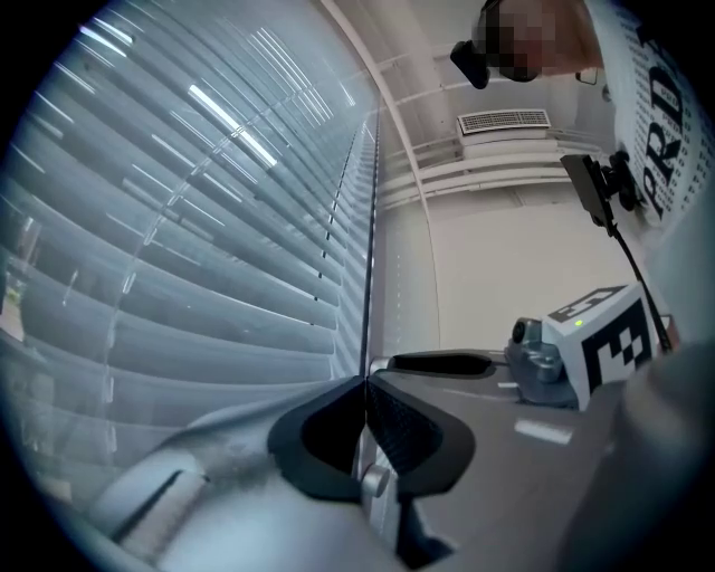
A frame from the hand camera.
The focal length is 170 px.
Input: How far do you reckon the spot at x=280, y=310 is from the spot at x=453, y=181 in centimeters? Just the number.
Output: 170.2
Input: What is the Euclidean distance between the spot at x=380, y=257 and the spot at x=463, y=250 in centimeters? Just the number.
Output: 156.2
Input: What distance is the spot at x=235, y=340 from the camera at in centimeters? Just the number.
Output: 9.5
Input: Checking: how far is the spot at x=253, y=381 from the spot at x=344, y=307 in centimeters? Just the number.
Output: 10.0
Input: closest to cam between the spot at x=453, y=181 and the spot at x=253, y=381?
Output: spot at x=253, y=381
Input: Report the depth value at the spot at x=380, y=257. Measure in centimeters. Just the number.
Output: 17.9
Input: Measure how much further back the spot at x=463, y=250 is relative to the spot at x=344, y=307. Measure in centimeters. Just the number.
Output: 123.3
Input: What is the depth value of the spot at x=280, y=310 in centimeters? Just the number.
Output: 11.0
